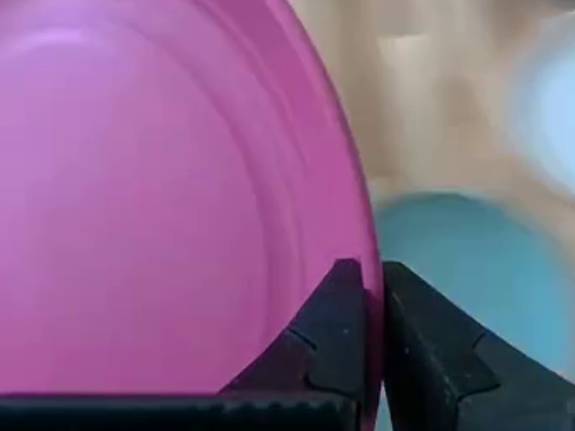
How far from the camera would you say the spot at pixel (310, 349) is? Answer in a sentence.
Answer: From where the picture was taken, the spot at pixel (310, 349) is about 6.9 centimeters away.
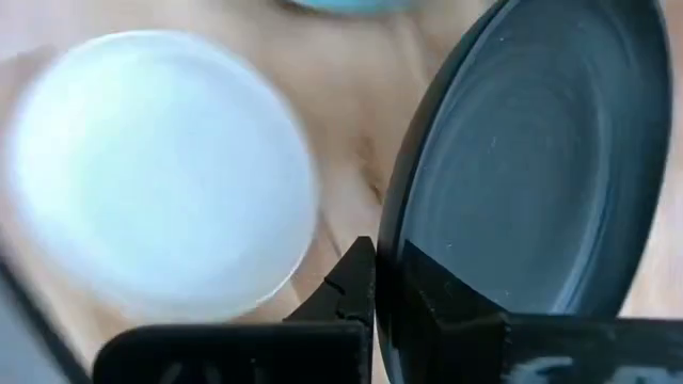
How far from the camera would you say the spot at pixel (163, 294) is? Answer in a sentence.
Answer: From where the picture was taken, the spot at pixel (163, 294) is about 25.5 centimeters away.
